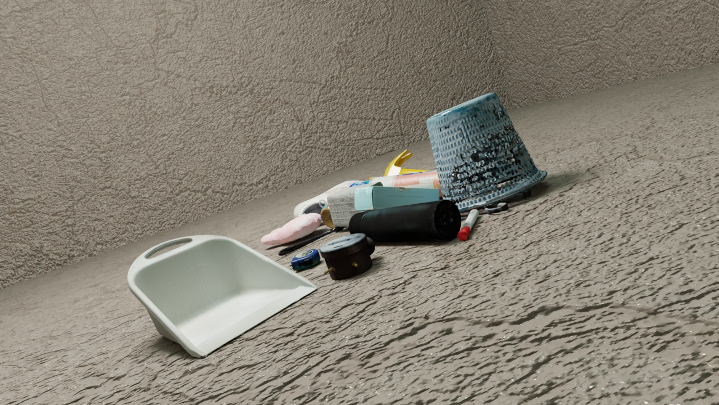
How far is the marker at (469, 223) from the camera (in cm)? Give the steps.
Edge pixels: (476, 209), (460, 240)
Physical size across the view ≈ 6.2 cm
Size in the image = √((476 - 460)² + (240 - 209)²) = 35 px
Focal length ≈ 520 px
Distance = focal length · physical size / size in the image = 520 · 6.2 / 35 = 92.1 cm
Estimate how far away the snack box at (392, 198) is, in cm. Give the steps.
Edge pixels: (354, 200), (439, 190)
Physical size across the view ≈ 18.2 cm
Size in the image = √((439 - 354)² + (200 - 190)²) = 86 px
Distance = focal length · physical size / size in the image = 520 · 18.2 / 86 = 110.0 cm
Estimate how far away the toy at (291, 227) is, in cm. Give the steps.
Edge pixels: (262, 243), (321, 216)
Physical size across the view ≈ 16.4 cm
Size in the image = √((321 - 262)² + (243 - 216)²) = 65 px
Distance = focal length · physical size / size in the image = 520 · 16.4 / 65 = 131.2 cm
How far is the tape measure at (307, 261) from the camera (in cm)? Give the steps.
Edge pixels: (291, 266), (319, 254)
Physical size across the view ≈ 6.0 cm
Size in the image = √((319 - 291)² + (266 - 254)²) = 30 px
Distance = focal length · physical size / size in the image = 520 · 6.0 / 30 = 104.0 cm
